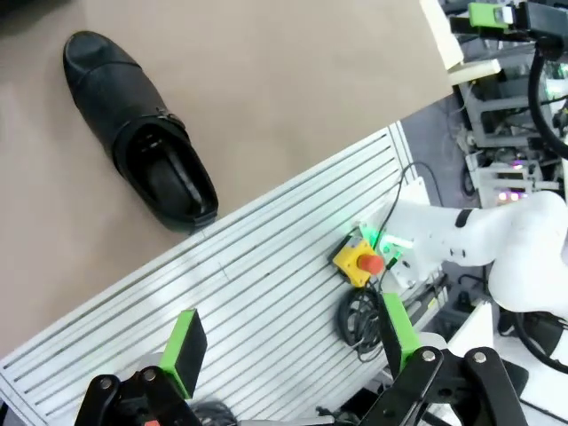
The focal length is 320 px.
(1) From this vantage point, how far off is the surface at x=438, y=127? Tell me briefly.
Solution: About 1.871 m.
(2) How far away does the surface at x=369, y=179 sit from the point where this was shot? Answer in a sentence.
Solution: I'd say 0.710 m.
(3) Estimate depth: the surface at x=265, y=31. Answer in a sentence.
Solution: It's 0.453 m away.
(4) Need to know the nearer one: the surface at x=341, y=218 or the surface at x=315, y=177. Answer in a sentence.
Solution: It's the surface at x=315, y=177.
